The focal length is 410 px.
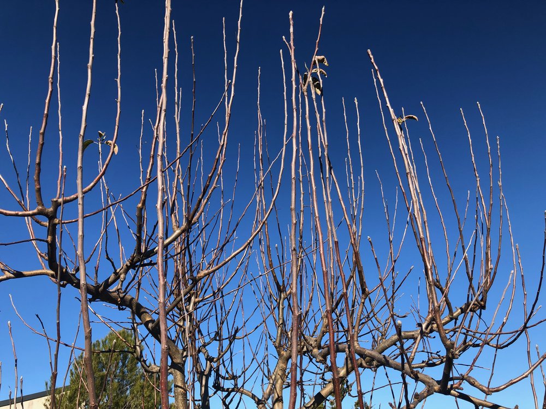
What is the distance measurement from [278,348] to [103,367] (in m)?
9.63

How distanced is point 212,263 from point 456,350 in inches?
52.9

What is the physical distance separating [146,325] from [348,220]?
1.80m

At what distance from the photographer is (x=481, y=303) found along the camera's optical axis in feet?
6.94

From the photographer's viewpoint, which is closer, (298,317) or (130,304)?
(298,317)

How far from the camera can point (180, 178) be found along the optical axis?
2.46 metres

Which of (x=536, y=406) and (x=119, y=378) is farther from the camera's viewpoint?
(x=119, y=378)

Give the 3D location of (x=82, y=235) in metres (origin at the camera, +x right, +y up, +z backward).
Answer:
(-0.44, -0.07, -0.95)

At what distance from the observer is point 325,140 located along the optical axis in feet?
4.15

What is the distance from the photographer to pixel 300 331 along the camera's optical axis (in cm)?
244

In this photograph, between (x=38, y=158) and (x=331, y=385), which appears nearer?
(x=38, y=158)

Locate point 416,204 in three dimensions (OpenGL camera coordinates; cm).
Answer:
(46, 0, -132)

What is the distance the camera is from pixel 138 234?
77.1 inches

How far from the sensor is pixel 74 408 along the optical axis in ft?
27.6

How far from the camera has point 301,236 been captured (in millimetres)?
1744

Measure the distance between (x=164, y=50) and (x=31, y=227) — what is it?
63.6 inches

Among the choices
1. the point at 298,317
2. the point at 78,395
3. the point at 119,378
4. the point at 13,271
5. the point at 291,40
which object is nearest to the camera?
the point at 298,317

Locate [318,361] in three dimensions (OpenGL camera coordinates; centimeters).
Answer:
(30, -105, -272)

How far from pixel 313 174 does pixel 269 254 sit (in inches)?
71.5

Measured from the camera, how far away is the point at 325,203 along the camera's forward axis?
1.15 meters

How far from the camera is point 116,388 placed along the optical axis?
1031 cm

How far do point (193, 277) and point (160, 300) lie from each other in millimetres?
1237

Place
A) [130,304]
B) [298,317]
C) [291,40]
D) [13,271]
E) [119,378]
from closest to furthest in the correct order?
1. [298,317]
2. [291,40]
3. [13,271]
4. [130,304]
5. [119,378]
